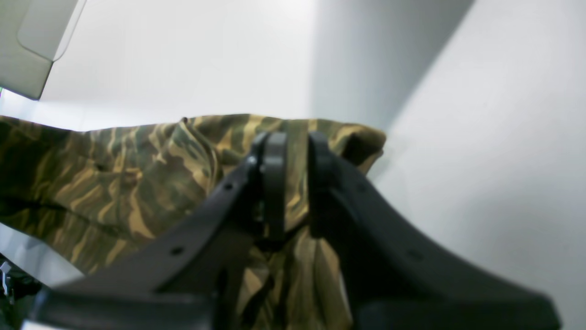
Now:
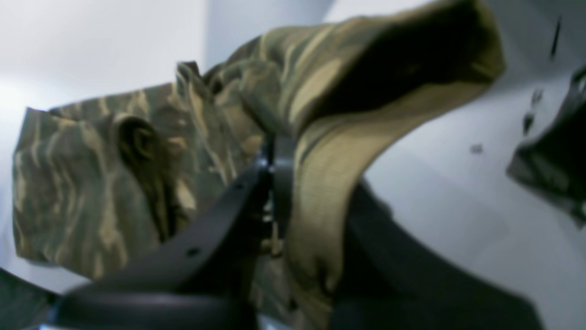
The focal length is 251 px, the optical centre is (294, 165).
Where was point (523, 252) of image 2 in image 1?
out of view
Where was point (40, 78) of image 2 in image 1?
[153, 109]
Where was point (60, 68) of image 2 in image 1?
[171, 99]
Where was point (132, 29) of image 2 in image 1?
[240, 56]
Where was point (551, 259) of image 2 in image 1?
out of view
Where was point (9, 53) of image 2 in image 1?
[128, 91]
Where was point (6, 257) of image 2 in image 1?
hidden
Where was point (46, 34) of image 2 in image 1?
[161, 71]
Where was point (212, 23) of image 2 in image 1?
[323, 38]
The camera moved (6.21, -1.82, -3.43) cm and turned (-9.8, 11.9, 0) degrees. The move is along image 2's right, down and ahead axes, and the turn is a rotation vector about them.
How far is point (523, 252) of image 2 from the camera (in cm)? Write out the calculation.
Same point in image 1: out of view, so can't triangulate
Depth by eye ≈ 17.8 cm
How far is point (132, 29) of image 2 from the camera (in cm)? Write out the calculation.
Same point in image 1: (240, 56)
Lens distortion: small
Corrected for the turn = (240, 56) rotated by (9.8, -11.9, 0) degrees = (173, -11)
Disparity in x = 173 - 132 = 41 px
Pixels from centre = 173 - 294 = -121 px
Depth = (focal length · move right - pixels from centre · move ahead) / disparity = (251 · 6.21 - (-121) · (-3.43)) / 41 = (1558.71 - 415.03) / 41 = 1143.68 / 41 = 27.9 cm
